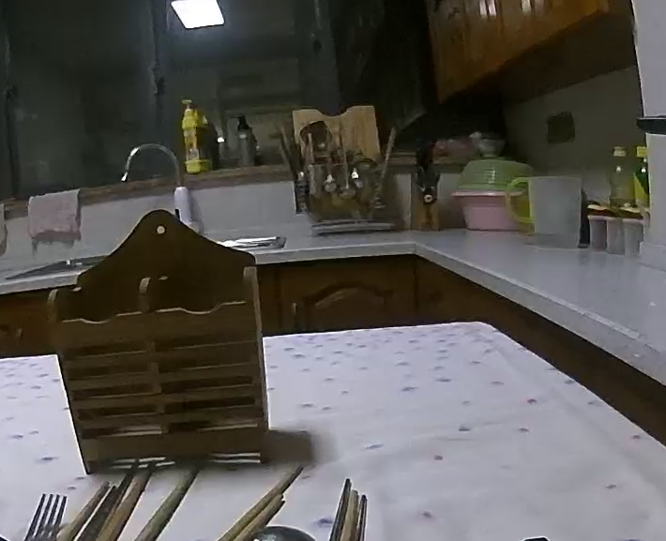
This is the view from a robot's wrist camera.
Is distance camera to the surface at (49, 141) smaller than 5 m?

Yes

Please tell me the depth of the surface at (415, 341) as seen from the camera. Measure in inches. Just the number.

27.1

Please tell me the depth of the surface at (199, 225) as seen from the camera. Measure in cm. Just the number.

195.2

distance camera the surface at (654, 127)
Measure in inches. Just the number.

24.0

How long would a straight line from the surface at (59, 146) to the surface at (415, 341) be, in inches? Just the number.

75.4

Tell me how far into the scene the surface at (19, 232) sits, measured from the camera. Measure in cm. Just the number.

192.9

